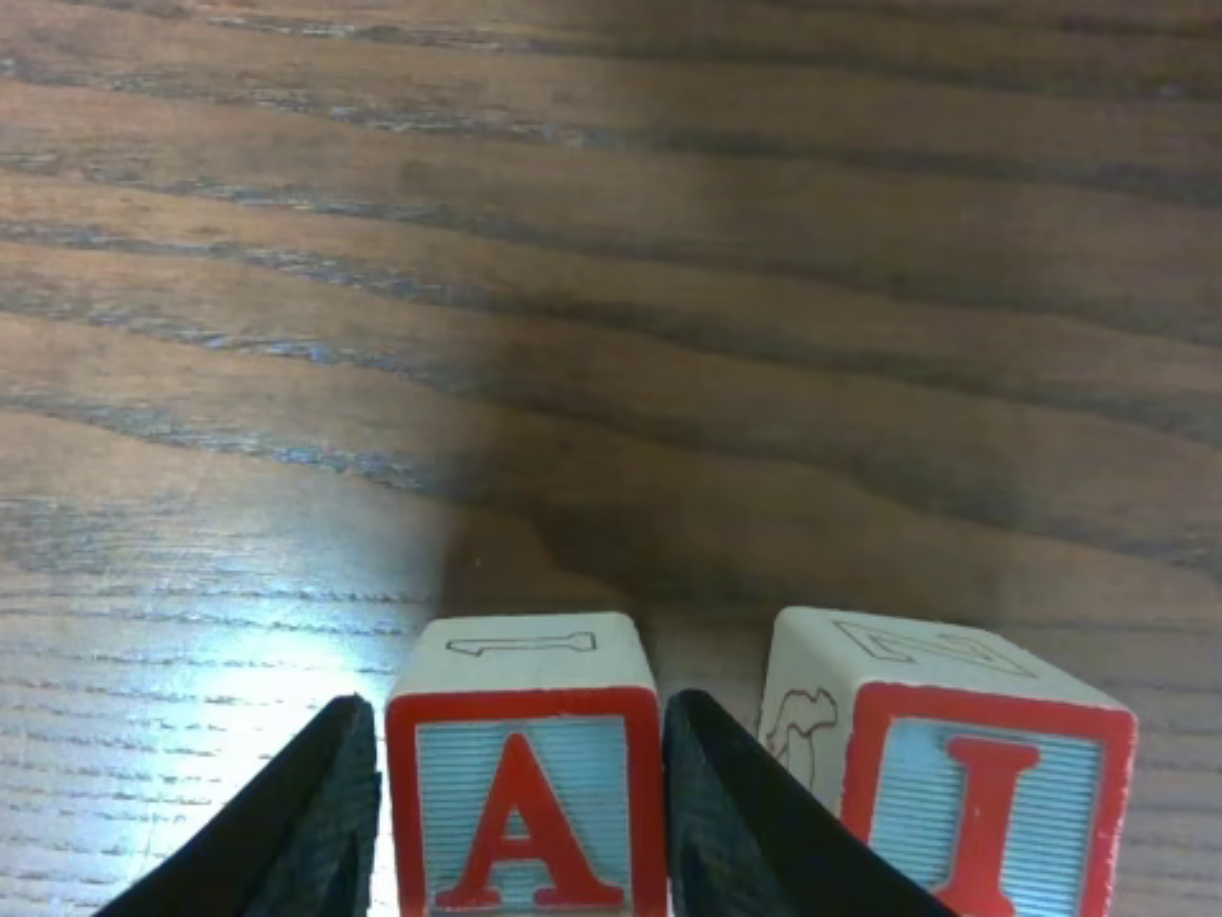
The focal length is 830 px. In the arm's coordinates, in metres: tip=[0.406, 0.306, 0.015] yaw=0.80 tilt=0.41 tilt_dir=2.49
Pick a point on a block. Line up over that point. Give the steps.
Block: pixel (525, 767)
Spot straight below the gripper: (507, 757)
Gap right in the image ~ 0.002 m
Gap up in the image ~ 0.002 m
Image right, in the arm's axes = (cos(yaw), sin(yaw)) = (cos(0.80), sin(0.80)) = (0.697, 0.717)
Image up, in the arm's axes = (-sin(yaw), cos(yaw)) = (-0.717, 0.697)
Move = gap right * image right + gap up * image up = 0.002 * (0.697, 0.717) + 0.002 * (-0.717, 0.697) = (0.000, 0.003) m
Goal = tip + move = (0.406, 0.306) + (0.000, 0.003) = (0.406, 0.309) m
Length of the move = sqrt(0.000**2 + 0.003**2) = 0.003 m
Lined up already (within 0.02 m)? 0.003 < 0.02, so yes
